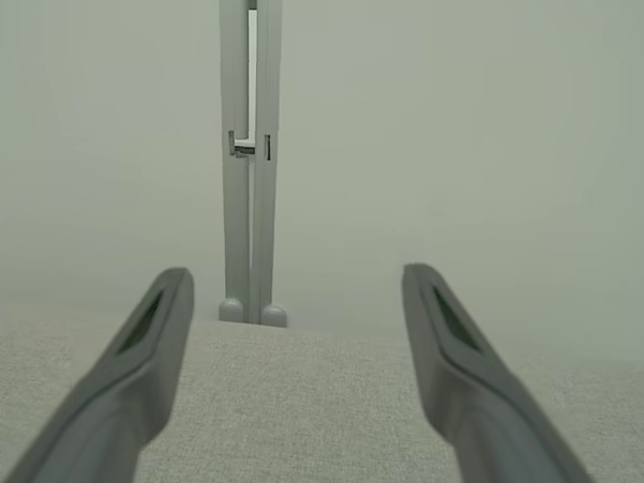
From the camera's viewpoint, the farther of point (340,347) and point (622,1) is point (622,1).
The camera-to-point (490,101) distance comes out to 68.6 cm.
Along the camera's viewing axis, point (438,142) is 71.0 cm out.
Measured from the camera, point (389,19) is 66.4 cm away.
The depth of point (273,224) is 77.1 cm.
